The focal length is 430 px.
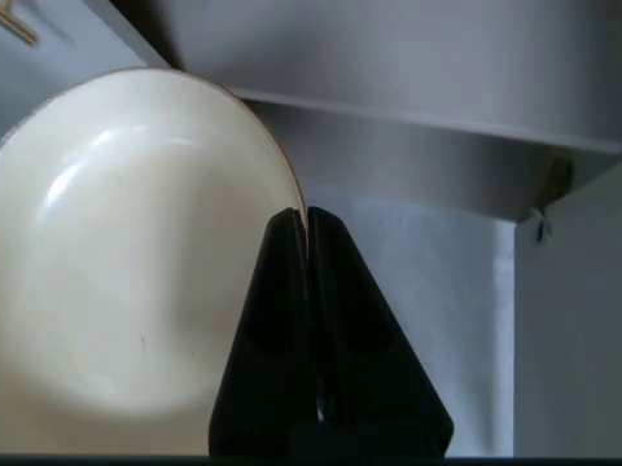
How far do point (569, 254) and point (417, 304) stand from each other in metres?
0.33

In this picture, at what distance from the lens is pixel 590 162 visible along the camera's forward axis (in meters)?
0.46

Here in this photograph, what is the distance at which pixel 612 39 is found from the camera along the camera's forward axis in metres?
0.35

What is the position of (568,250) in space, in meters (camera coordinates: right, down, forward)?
(0.268, 0.018, 0.466)

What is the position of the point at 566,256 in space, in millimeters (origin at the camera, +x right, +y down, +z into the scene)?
(269, 25, 468)

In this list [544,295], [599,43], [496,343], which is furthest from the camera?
[496,343]

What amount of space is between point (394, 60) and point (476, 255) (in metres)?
0.47

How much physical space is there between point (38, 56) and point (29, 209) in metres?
0.24

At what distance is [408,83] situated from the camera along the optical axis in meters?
0.39

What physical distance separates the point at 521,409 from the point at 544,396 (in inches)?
3.65

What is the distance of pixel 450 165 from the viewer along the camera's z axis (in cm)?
65.5

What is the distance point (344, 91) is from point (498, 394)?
1.900 feet

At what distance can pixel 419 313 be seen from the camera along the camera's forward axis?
762 mm

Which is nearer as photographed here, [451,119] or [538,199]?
[451,119]

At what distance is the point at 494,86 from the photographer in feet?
1.22

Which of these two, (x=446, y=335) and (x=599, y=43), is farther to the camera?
(x=446, y=335)

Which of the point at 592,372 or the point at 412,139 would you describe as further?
the point at 412,139

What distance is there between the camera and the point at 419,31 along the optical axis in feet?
1.25

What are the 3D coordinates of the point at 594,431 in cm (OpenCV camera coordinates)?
(24.6, 17.4, 38.9)

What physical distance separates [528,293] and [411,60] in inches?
14.39

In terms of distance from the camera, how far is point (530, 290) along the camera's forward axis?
1.881 ft

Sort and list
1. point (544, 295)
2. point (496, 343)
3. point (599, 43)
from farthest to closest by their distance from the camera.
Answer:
1. point (496, 343)
2. point (544, 295)
3. point (599, 43)

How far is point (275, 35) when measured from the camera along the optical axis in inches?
15.94
